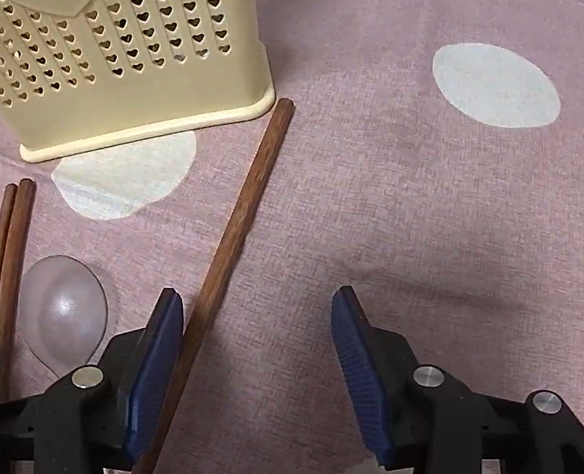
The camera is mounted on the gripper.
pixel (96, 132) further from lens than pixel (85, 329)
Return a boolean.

true

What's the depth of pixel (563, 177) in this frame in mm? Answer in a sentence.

I'd estimate 150 mm.

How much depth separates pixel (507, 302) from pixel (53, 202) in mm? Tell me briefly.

35 mm.

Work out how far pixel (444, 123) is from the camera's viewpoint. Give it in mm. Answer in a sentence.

I'd estimate 169 mm.

